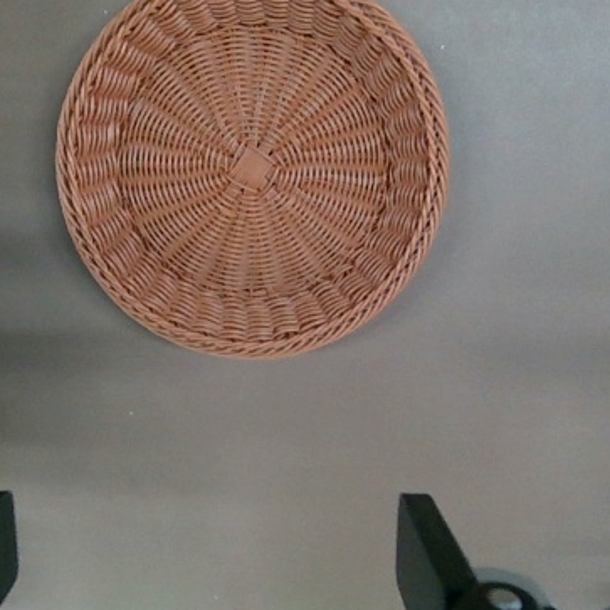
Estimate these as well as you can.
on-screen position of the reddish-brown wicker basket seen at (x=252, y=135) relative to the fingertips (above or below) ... above
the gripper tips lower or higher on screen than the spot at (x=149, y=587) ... higher
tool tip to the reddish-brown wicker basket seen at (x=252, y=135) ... 401 mm
